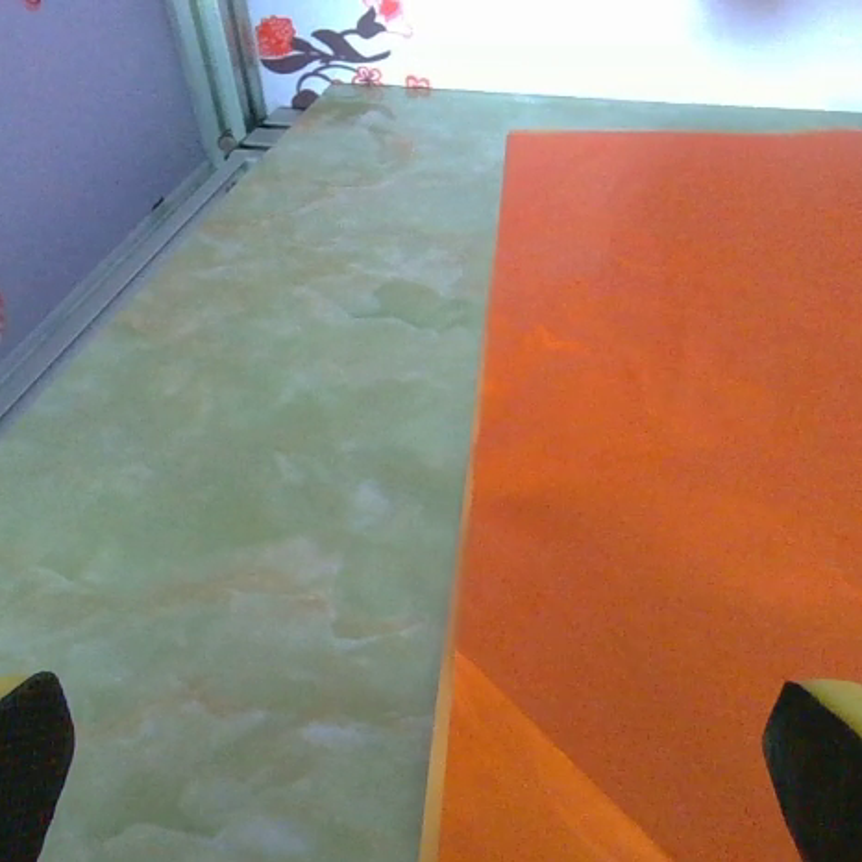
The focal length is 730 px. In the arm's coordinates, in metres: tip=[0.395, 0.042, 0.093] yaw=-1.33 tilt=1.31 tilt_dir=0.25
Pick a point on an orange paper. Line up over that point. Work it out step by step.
Orange paper: at (737, 489)
Going straight down, the gripper lands at: (435, 856)
Error right in the picture ~ 0.088 m
Error up in the picture ~ 0.096 m
Picture right, in the arm's axes = (cos(yaw), sin(yaw)) = (cos(-1.33), sin(-1.33)) = (0.238, -0.971)
Picture up, in the arm's axes = (-sin(yaw), cos(yaw)) = (0.971, 0.238)
Move = error right * picture right + error up * picture up = 0.088 * (0.238, -0.971) + 0.096 * (0.971, 0.238) = (0.114, -0.063) m
Target = tip + move = (0.395, 0.042) + (0.114, -0.063) = (0.509, -0.021) m
Length of the move = sqrt(0.114**2 + (-0.063)**2) = 0.130 m
Lined up before moving (within 0.02 m)? 0.130 >= 0.02, so no
